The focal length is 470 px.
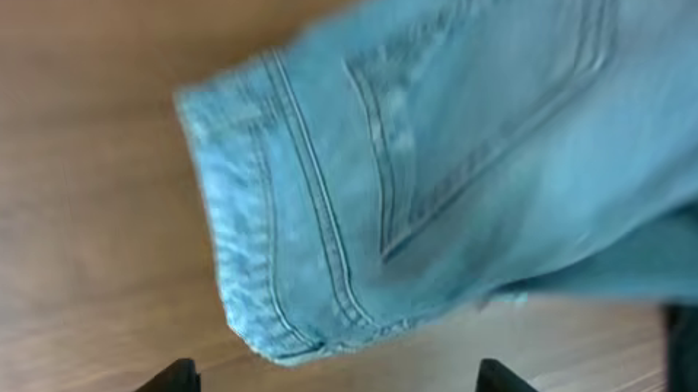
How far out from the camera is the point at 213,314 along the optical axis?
279 mm

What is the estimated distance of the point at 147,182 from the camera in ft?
0.909

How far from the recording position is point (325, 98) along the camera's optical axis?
298 millimetres

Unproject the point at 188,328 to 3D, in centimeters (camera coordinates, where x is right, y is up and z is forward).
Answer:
(-9.4, -7.8, 27.3)

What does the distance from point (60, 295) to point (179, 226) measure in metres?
0.072

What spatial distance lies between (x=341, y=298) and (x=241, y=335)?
0.214 ft

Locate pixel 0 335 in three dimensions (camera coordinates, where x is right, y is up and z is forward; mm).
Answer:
(-180, -72, 237)

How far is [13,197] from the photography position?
0.818ft

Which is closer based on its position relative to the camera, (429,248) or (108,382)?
(108,382)

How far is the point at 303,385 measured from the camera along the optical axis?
294 mm

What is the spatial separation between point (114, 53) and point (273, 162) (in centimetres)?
11.5

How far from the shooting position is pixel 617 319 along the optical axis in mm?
408

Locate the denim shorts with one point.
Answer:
(502, 127)

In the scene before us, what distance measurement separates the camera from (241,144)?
281mm

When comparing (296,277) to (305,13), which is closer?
(296,277)

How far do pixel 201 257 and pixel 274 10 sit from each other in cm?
17.3

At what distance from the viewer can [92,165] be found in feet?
0.876

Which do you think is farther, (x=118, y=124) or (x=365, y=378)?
(x=365, y=378)
